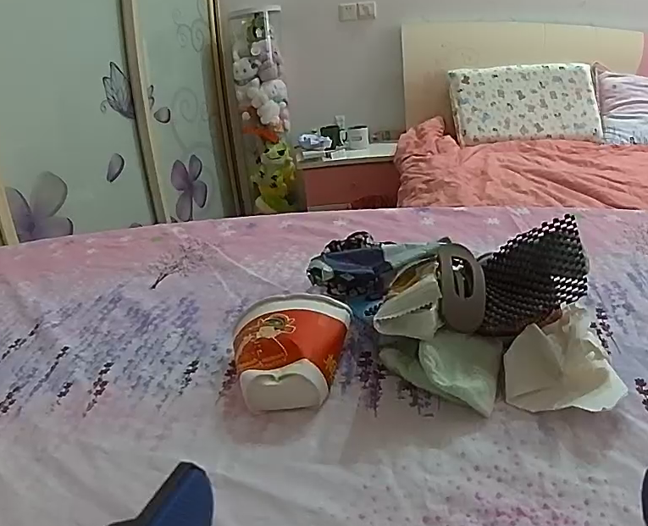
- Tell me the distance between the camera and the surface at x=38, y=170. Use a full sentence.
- The distance between the lens and the surface at x=38, y=170 is 1203 mm.
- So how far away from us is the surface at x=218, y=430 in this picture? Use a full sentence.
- The camera's distance to the surface at x=218, y=430 comes out to 325 mm.
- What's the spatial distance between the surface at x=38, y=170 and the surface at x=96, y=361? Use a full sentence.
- The actual distance between the surface at x=38, y=170 and the surface at x=96, y=361 is close to 1010 mm.
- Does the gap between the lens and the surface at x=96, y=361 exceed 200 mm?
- Yes.
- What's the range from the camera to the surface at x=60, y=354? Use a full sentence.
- The surface at x=60, y=354 appears at a camera distance of 443 mm.
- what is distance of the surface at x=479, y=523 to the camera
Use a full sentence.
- Looking through the camera, the surface at x=479, y=523 is about 245 mm away.
